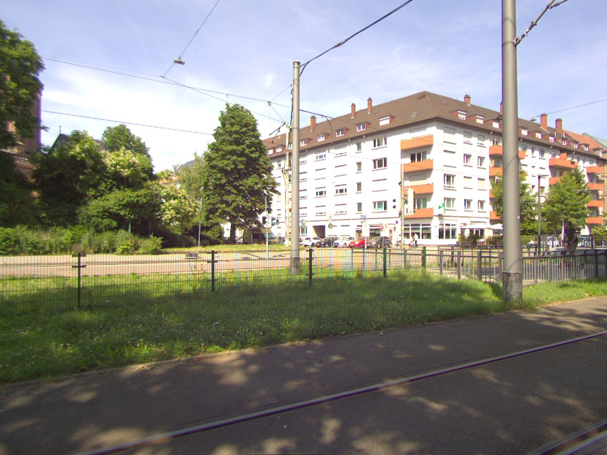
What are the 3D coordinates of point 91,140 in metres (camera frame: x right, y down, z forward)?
(-17.19, -6.76, 29.70)

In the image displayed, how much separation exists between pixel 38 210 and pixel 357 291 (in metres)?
31.7

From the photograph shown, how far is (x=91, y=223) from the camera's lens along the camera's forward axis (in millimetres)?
29814

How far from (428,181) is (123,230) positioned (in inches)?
1364

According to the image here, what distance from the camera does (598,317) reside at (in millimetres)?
6807

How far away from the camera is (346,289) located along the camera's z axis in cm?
901

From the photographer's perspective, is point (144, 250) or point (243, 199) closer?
point (144, 250)

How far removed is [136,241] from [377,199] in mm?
33068

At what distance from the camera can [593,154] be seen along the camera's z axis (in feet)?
229

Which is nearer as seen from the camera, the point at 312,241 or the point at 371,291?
the point at 371,291

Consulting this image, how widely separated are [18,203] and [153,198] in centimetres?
1012

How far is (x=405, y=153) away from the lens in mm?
49412

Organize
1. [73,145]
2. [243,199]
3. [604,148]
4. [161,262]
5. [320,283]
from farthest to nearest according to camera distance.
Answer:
[604,148] → [243,199] → [73,145] → [161,262] → [320,283]

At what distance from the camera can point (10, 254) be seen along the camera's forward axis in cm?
2333

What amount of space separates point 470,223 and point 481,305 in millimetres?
42537

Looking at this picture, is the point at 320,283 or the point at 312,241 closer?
the point at 320,283

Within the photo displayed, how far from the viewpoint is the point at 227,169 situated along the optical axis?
137ft

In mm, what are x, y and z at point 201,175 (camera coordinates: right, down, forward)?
(-12043, -5905, 43594)

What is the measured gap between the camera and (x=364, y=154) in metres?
54.0

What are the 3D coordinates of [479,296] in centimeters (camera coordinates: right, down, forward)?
(364, 137, 786)

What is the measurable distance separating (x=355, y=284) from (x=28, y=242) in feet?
82.9

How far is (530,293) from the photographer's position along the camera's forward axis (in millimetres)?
8578

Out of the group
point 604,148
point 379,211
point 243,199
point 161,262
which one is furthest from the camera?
point 604,148
